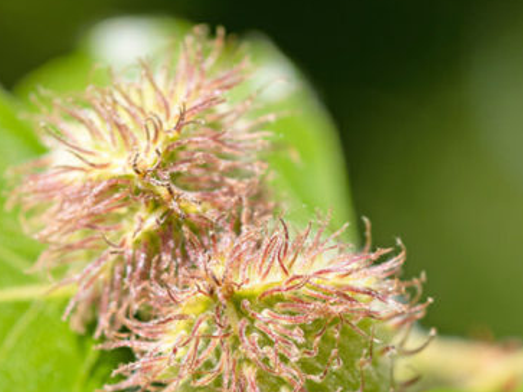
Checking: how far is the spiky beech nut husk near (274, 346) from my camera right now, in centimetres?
11.6
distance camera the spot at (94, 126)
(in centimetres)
12.4
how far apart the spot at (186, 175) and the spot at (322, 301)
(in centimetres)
1.5
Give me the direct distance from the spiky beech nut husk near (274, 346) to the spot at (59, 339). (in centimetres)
2.2
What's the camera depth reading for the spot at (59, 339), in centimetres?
13.0
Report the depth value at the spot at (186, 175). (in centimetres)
12.1
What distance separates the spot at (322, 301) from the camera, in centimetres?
11.6
